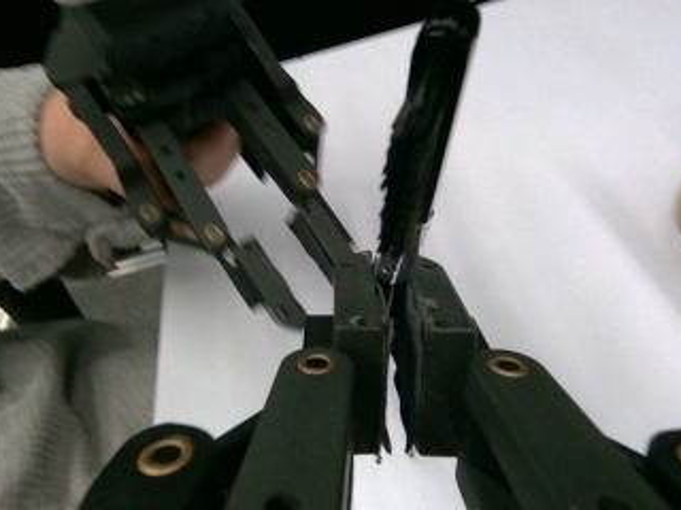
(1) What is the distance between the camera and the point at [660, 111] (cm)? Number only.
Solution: 30.2
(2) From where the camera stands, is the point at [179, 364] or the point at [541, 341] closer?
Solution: point at [541, 341]
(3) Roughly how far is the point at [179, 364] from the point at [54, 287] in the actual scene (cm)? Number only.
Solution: 35.2
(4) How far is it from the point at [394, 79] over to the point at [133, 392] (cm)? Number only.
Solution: 33.8
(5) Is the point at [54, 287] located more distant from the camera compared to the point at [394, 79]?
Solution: yes
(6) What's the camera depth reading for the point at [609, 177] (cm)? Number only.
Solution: 27.5
